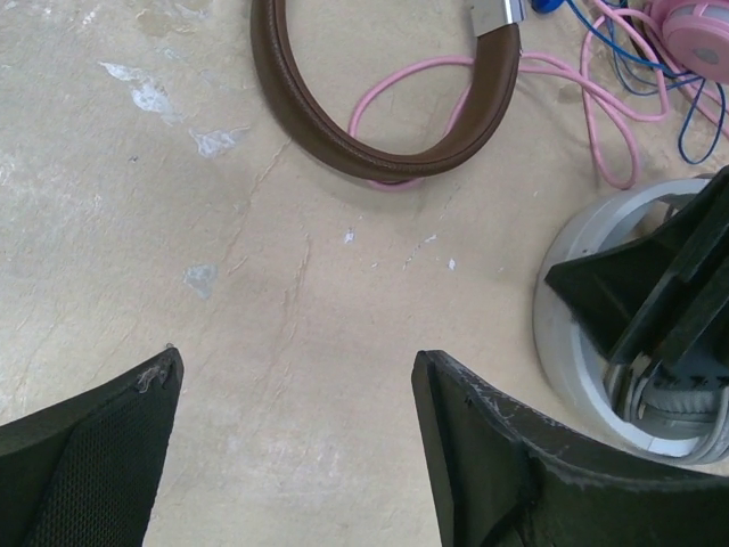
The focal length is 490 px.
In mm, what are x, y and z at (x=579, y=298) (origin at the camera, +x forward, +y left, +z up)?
(280, -119, -14)

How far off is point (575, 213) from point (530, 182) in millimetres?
45

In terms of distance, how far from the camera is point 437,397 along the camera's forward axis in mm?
134

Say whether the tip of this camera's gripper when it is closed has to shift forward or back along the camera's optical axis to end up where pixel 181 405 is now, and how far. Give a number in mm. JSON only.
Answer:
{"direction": "forward", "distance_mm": 96}

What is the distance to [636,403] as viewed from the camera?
28.4 cm

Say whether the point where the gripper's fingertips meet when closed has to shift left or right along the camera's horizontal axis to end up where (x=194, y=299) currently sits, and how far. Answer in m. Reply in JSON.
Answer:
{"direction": "left", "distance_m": 0.070}

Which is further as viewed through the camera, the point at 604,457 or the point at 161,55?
the point at 161,55

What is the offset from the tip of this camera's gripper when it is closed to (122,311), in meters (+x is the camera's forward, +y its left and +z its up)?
(0.083, 0.101, 0.008)

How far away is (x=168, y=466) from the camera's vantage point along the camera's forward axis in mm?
241

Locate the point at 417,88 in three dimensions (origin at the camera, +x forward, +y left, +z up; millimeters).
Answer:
(295, -31, 110)

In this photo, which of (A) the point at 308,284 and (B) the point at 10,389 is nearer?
(B) the point at 10,389

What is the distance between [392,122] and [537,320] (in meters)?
0.161

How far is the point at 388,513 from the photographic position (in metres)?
0.297

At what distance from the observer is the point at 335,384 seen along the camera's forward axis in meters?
0.279

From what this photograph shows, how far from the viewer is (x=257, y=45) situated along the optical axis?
0.752 feet

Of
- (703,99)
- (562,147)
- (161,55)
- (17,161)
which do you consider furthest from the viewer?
(703,99)

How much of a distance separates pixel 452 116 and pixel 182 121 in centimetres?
16.0

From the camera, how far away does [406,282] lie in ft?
0.970

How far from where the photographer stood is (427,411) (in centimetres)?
14.2

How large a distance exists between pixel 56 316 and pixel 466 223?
0.766ft

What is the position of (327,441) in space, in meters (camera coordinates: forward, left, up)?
(0.278, 0.022, -0.096)

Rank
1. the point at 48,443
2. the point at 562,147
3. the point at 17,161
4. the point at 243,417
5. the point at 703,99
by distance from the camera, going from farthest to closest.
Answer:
the point at 703,99, the point at 562,147, the point at 243,417, the point at 17,161, the point at 48,443

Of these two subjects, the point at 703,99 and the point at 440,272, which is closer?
the point at 440,272

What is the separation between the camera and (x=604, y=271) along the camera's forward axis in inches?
10.58

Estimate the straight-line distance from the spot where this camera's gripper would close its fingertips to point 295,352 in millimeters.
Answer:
124

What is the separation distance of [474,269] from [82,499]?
0.265 meters

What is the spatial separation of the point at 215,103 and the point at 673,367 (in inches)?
9.70
